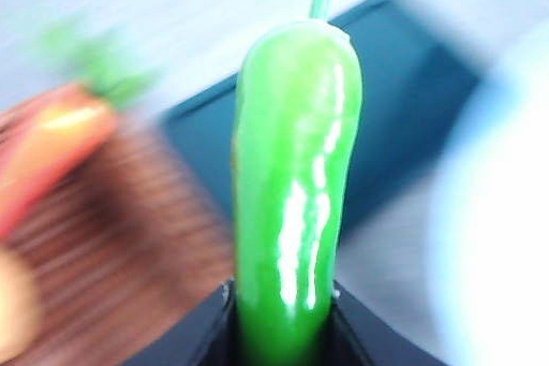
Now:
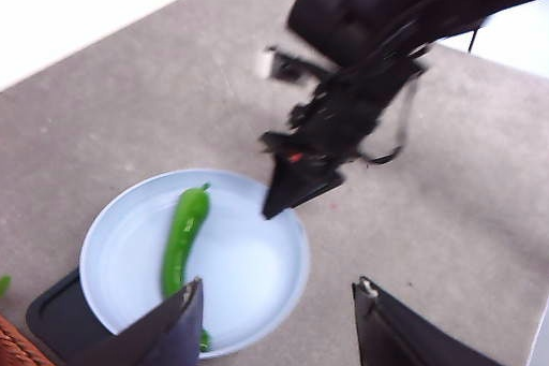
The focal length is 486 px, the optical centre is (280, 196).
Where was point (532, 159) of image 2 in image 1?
out of view
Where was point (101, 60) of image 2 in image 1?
out of view
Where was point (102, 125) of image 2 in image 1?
out of view
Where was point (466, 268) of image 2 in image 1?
out of view
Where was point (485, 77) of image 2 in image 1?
out of view
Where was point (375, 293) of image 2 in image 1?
on the gripper
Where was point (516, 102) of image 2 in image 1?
out of view
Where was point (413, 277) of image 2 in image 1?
out of view
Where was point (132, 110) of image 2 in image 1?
out of view
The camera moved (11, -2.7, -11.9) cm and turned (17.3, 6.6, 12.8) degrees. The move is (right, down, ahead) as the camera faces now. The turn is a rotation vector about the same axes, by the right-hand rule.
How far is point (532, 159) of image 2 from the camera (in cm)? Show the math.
Match in image 1: out of view, so can't triangulate
Estimated depth ≈ 67.9 cm
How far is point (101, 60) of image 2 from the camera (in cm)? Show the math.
Match in image 1: out of view, so can't triangulate
Estimated depth ≈ 80.8 cm
